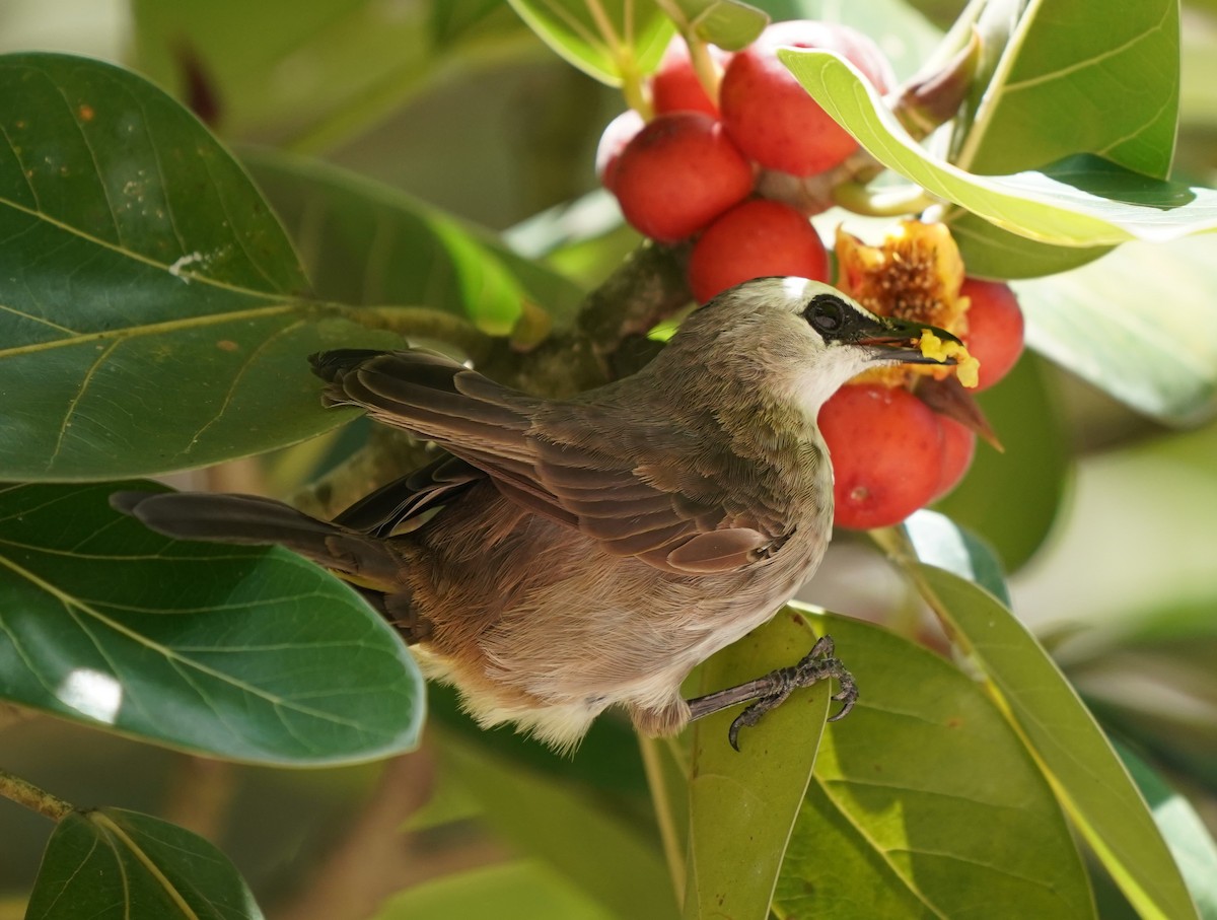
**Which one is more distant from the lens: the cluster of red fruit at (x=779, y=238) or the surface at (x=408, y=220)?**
the surface at (x=408, y=220)

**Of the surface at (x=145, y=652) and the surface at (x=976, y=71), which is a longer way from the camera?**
the surface at (x=976, y=71)

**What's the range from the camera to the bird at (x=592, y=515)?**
33.6 cm

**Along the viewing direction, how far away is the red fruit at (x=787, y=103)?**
32.9 cm

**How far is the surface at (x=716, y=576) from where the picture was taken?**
34.2 cm

